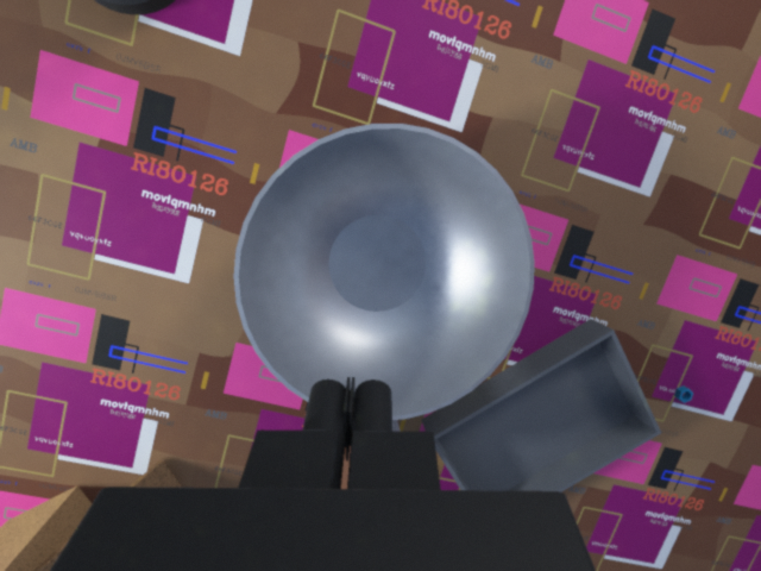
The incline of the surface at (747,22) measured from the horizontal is 0 deg.
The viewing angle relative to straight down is 14 deg.
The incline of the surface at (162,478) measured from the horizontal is 52 deg.
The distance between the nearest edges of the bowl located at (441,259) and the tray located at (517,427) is 2 inches.
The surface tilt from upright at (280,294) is 37 deg.
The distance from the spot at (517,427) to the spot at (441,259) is 7 inches.
